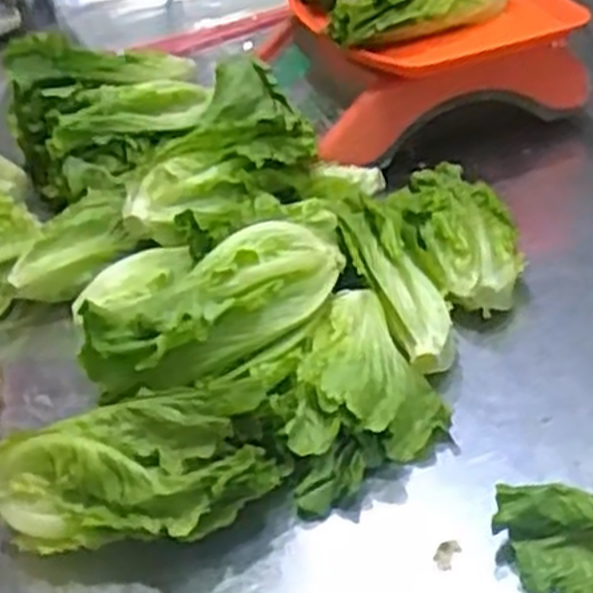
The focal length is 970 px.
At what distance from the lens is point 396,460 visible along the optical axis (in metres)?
0.649

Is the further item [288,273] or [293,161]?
[293,161]

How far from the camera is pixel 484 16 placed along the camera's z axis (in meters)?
0.917

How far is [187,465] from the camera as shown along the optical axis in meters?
0.596

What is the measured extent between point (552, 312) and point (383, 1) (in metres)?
0.312

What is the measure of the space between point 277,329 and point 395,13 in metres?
0.327

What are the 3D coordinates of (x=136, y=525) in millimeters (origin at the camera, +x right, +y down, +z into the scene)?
(-93, 135, 587)

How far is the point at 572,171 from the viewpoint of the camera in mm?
939

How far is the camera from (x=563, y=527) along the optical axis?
0.560m

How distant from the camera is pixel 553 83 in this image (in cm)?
93.2

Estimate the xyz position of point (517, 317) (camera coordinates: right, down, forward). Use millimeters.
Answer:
(175, 17, 755)

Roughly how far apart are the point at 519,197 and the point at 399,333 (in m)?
0.282

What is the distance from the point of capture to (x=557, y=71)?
0.927 metres

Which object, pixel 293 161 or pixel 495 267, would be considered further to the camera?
pixel 293 161

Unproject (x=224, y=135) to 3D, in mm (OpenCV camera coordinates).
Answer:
(-58, -132, 809)

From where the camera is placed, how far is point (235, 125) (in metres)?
0.817

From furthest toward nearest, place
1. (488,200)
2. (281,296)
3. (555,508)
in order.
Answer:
1. (488,200)
2. (281,296)
3. (555,508)

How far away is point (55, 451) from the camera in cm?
59.8

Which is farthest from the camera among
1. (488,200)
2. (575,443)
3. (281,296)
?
(488,200)

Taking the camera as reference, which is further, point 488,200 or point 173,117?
point 173,117

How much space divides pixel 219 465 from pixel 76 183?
1.334 ft

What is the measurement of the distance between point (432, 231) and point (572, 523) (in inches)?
11.22

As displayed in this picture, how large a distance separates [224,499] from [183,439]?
0.147 ft
